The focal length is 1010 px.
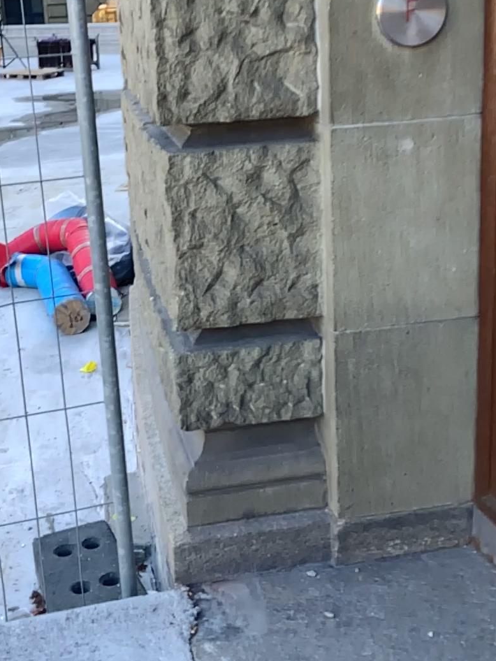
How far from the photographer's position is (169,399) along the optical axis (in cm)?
281

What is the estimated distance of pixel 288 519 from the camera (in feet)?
8.81

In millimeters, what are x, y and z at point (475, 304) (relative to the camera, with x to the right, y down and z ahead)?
(567, -67, 2558)

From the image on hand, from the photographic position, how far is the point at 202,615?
2.51 metres

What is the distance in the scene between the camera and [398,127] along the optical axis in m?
2.36

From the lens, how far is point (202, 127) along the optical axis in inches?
92.0

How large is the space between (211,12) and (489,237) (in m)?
0.87

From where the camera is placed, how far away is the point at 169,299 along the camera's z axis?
2656 millimetres

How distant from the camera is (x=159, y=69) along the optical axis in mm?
2316

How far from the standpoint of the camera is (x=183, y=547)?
2.64m

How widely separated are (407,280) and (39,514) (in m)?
1.66

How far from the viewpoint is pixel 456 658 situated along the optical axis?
2308 millimetres

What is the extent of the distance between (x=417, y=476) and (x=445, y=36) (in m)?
1.12

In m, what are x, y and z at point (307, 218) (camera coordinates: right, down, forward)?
(0.14, -0.27, 2.43)

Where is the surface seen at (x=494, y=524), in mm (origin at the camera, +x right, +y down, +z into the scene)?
(622, 487, 2648)
